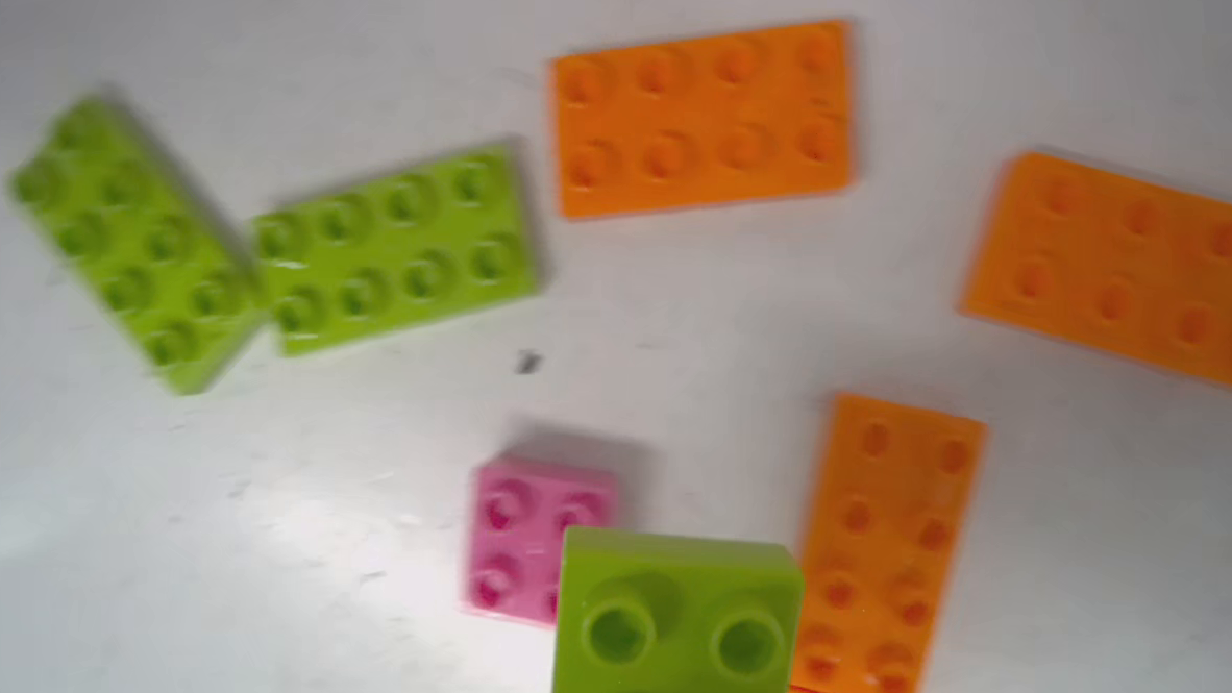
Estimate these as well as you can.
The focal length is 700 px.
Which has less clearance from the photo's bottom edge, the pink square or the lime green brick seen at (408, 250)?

The pink square

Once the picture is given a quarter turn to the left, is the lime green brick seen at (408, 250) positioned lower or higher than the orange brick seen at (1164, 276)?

Lower

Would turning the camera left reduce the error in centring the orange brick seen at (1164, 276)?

No

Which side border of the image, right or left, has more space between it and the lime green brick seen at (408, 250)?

Right

